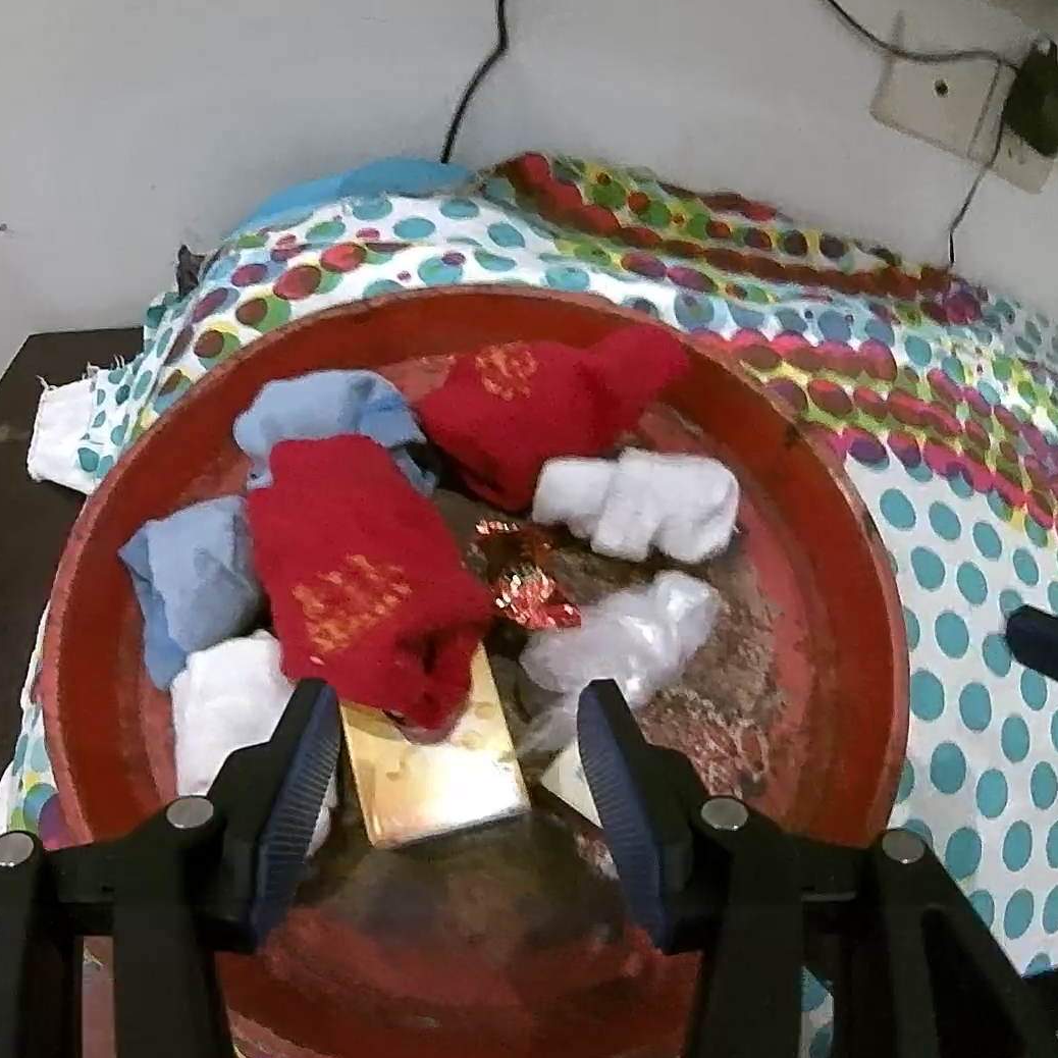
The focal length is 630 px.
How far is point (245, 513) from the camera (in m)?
0.217
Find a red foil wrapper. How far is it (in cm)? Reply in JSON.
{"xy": [515, 549], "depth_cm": 23.1}
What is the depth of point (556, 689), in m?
0.189
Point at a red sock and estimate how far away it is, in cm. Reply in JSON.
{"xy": [378, 610], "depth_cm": 16.0}
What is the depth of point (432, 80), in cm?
34.0
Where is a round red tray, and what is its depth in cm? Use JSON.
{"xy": [475, 968], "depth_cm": 17.4}
